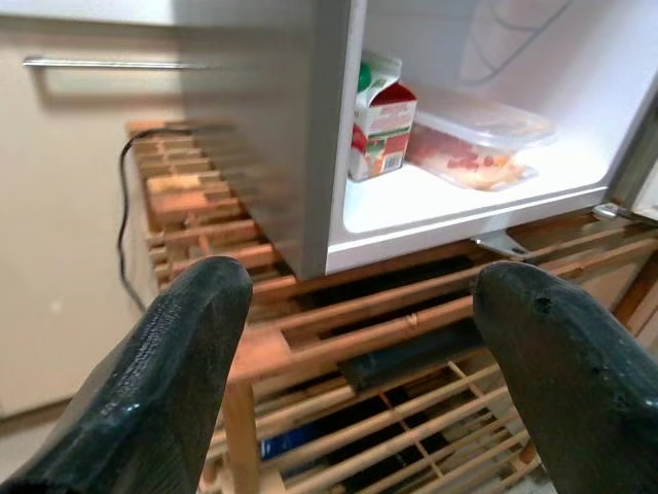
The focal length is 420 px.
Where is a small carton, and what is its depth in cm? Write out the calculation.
Position in the image: (385, 108)
Edges: (375, 175), (392, 59)
Apparent span = √((392 − 375)² + (175 − 59)²) = 117 px
Actual span ≈ 10.3 cm
Depth = focal length × actual span ÷ apparent span = 420 × 10.3 ÷ 117 = 37.0 cm
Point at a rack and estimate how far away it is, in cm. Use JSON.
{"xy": [268, 380], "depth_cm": 25.4}
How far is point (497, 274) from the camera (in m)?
0.095
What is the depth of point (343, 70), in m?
0.246
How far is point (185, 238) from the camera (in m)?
0.362
